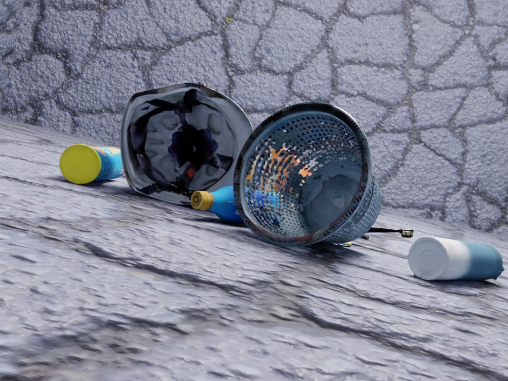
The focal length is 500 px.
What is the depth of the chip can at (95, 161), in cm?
97.4
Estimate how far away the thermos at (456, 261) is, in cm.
79.2
